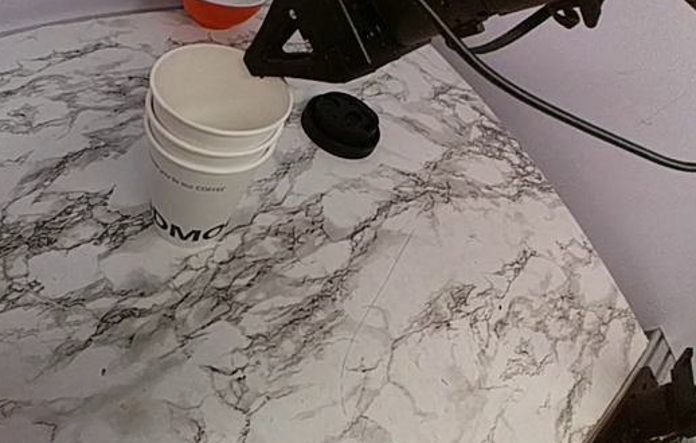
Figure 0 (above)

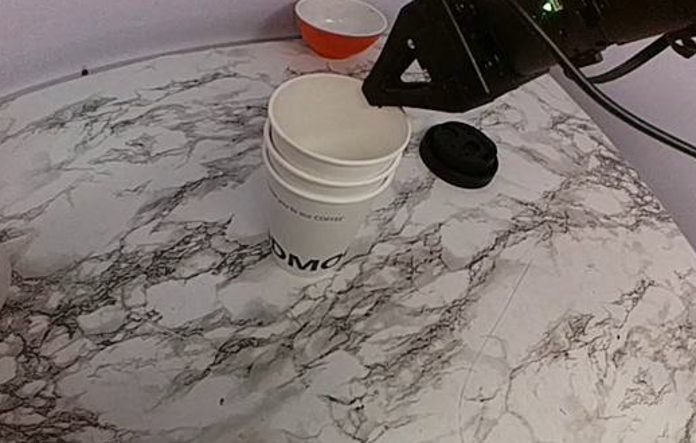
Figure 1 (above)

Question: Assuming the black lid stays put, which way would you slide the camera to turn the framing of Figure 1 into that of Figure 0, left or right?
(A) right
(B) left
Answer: A

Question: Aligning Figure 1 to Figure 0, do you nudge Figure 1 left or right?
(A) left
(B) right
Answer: A

